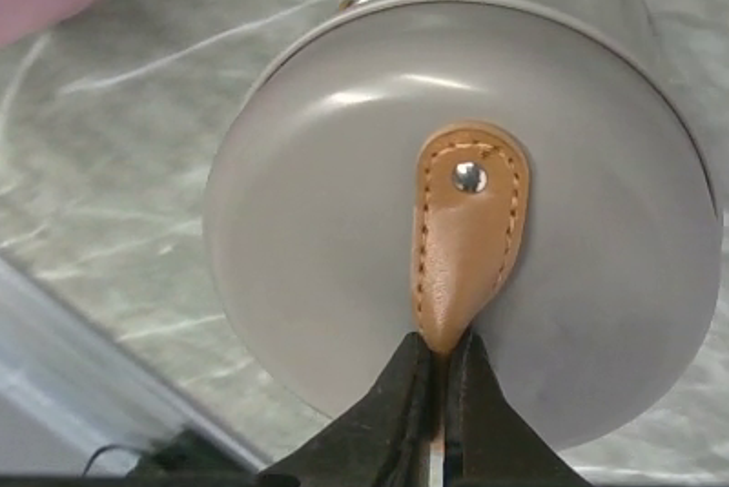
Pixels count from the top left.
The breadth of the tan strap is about 1.9 cm.
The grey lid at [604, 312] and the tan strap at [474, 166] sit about 4.0 cm from each other.
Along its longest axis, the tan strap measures 3.9 cm.
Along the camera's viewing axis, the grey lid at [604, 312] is 13.9 cm out.
